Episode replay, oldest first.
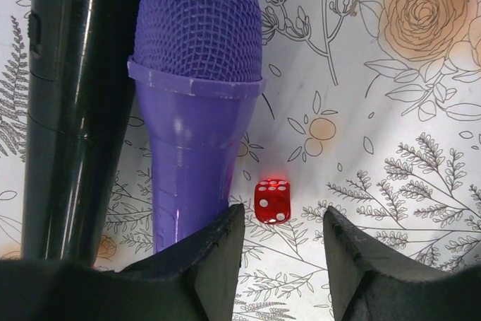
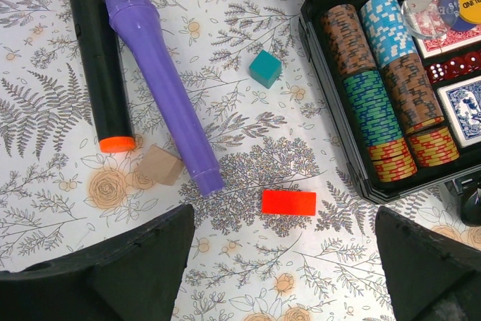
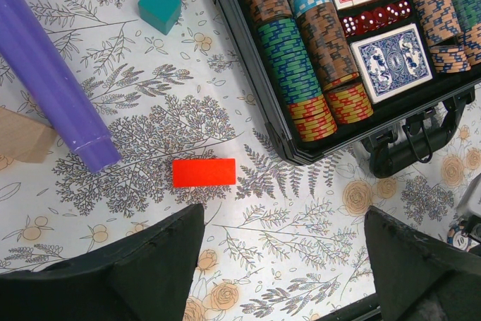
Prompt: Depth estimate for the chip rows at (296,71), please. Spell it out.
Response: Twenty-seven centimetres

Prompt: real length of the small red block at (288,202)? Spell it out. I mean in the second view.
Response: Six centimetres

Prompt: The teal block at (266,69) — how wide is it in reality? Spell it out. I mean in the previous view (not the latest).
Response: Three centimetres

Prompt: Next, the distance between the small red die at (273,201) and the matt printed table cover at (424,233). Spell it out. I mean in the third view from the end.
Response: Nine centimetres

